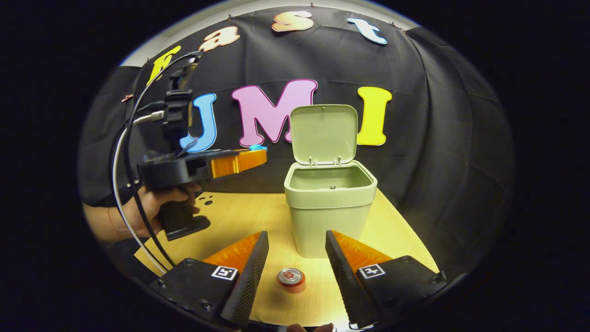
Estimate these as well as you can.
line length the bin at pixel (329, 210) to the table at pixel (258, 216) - 419 mm.
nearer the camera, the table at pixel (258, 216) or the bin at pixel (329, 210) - The bin.
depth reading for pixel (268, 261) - 368 mm.
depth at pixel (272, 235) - 485 mm.
